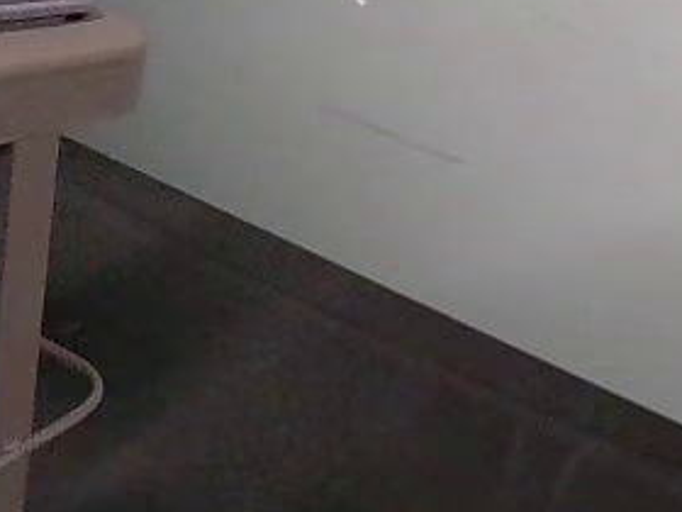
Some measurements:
The range from the camera to point 459,269 is 78 centimeters.
The depth at point 381,335 is 41 centimeters.
Seen from the camera, point 607,469 lies at a depth of 36 centimeters.
The segment joining point 459,269 and point 242,125 has a length of 22 centimeters.
In terms of distance to the camera, between point 120,8 and point 481,486 the larger belongs to point 120,8.
From the viewpoint of this photo, point 242,125 is 83 centimeters away.
From the look of it, point 101,62 is 17 centimeters from the camera.
